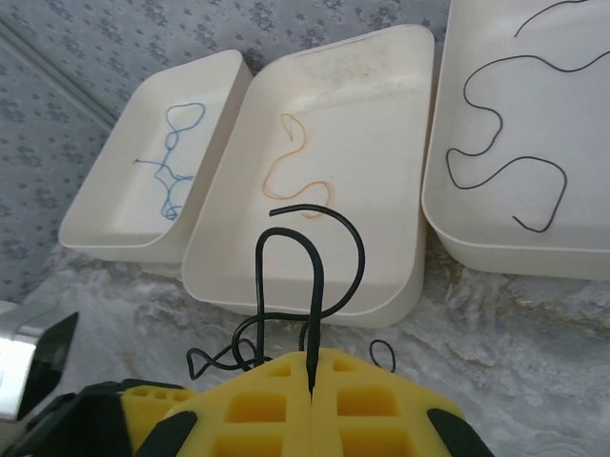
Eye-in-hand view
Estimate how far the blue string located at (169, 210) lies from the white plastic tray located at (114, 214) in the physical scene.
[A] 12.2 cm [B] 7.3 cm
A
